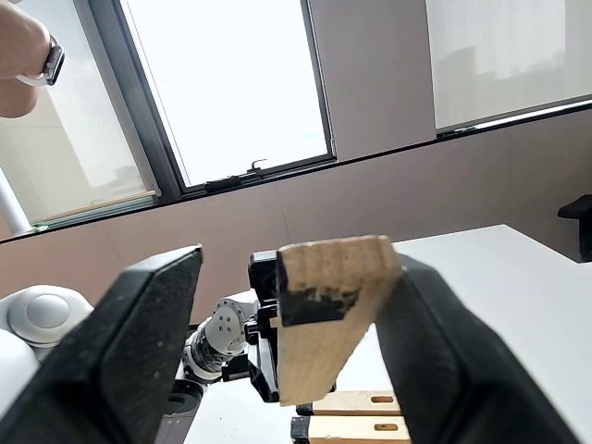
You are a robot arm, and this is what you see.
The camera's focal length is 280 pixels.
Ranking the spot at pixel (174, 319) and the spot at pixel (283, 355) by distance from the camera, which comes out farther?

the spot at pixel (283, 355)

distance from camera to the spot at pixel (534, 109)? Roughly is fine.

1301 millimetres

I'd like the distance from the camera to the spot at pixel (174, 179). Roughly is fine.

1628 millimetres

